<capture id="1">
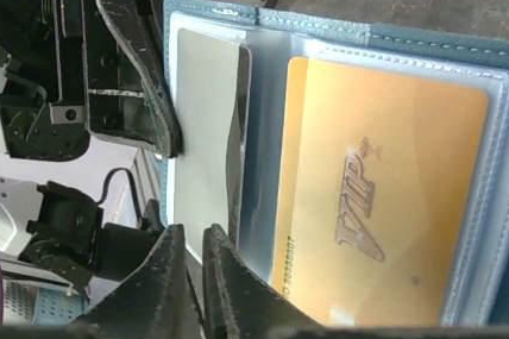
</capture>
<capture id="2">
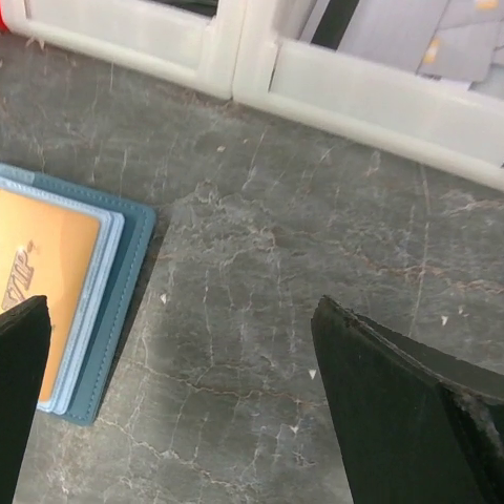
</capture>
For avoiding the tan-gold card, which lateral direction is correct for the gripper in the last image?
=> Right.
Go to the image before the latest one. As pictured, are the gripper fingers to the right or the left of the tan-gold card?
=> Left.
